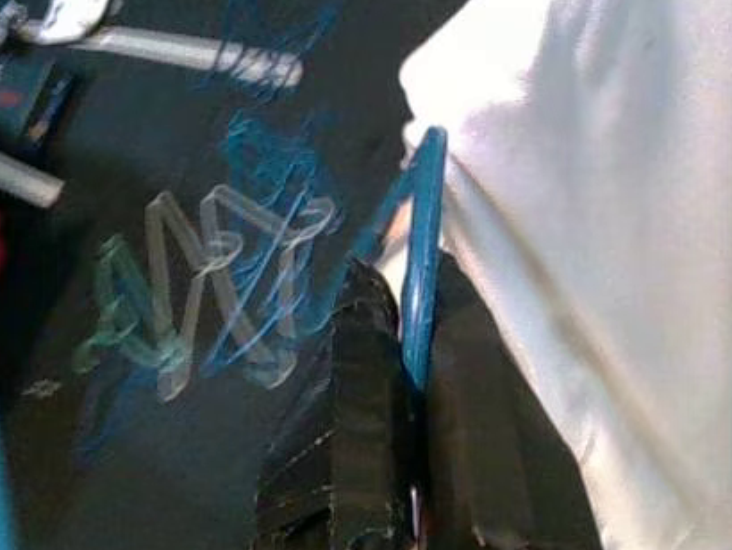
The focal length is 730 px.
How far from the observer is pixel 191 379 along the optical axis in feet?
3.738

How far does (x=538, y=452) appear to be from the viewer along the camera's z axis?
2.68 inches

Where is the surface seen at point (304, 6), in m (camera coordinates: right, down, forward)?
(-0.112, -0.490, 1.270)

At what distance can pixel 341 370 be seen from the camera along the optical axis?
0.076m

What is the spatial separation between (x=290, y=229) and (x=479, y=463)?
3.556 feet

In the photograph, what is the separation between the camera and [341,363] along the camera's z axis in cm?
7.7

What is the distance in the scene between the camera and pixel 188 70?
1355 millimetres

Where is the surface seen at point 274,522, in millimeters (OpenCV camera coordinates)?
(-9, 23, 70)

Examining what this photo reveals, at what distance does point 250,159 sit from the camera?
1.216 metres

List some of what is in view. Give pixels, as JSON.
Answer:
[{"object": "blue hanger", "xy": [422, 249]}]

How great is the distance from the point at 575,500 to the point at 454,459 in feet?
0.036

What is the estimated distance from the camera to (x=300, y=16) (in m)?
1.265

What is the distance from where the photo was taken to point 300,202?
1.146 m

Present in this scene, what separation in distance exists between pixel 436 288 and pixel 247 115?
1223 mm
